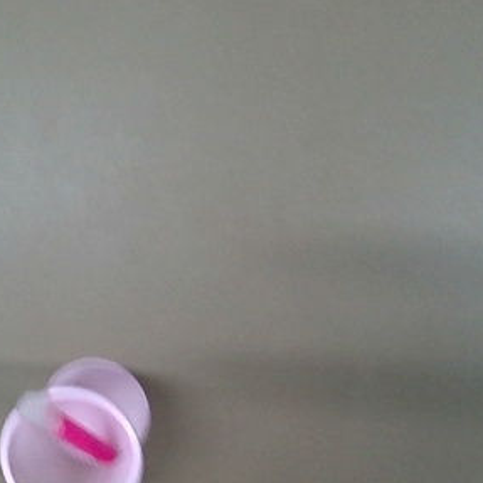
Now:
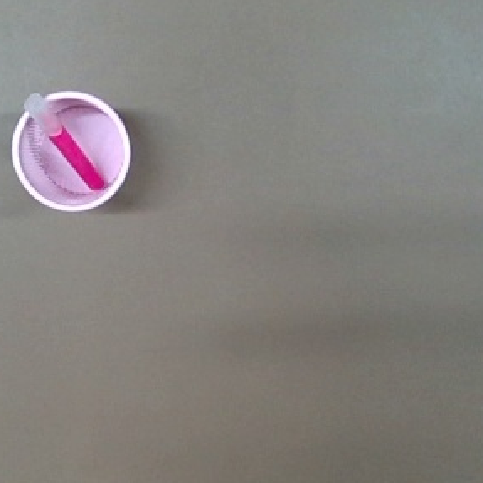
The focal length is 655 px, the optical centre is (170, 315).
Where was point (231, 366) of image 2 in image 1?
out of view
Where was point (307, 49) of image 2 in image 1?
[369, 330]
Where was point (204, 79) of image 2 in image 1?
[243, 351]
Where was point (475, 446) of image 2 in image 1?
out of view
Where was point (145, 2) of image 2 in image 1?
[184, 260]
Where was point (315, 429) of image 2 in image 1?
out of view
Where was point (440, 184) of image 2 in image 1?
out of view
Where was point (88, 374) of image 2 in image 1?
out of view
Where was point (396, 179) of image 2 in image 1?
out of view
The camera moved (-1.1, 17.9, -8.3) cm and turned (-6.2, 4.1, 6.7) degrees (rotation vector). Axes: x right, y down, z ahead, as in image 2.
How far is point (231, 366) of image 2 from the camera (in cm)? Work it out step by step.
In image 1: out of view, so can't triangulate
Depth by eye ≈ 65.0 cm
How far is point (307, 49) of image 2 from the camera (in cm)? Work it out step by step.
In image 1: (369, 330)
Lens distortion: small
With the camera's turn undone = (369, 330) rotated by (6.2, -4.1, -6.7) degrees = (316, 239)
Disparity in y = 239 - 49 = 190 px
Pixels from centre = 239 - 315 = -76 px
Depth = (focal length * move down - pixels from centre * move ahead) / disparity = (655 * 17.9 - (-76) * (-8.3)) / 190 = (11724.5 - 630.8) / 190 = 11093.7 / 190 = 58.4 cm
